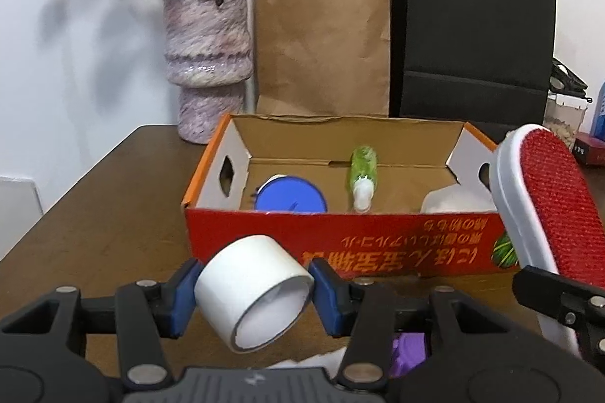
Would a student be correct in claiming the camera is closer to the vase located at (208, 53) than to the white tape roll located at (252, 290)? No.
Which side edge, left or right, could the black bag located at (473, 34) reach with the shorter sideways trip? Right.
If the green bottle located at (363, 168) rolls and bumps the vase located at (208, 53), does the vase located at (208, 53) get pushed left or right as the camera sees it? Left.
